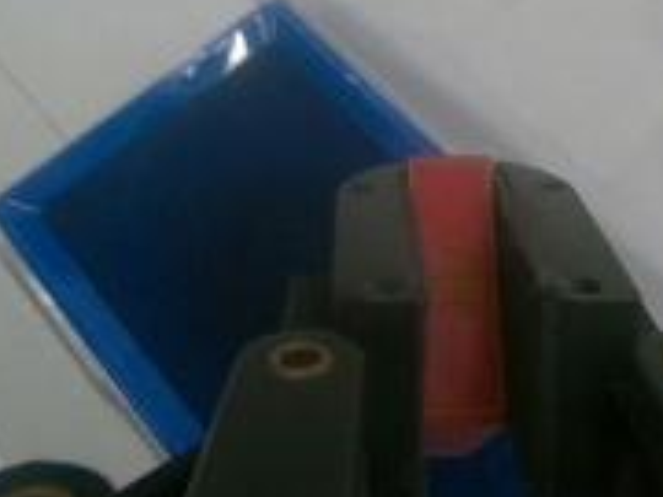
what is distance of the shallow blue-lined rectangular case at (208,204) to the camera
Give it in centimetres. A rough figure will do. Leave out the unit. 17
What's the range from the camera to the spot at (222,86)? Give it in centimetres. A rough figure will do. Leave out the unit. 18
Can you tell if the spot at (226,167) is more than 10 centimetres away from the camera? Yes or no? yes
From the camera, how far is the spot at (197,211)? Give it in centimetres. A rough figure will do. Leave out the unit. 17
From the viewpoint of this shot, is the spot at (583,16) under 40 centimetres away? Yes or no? yes
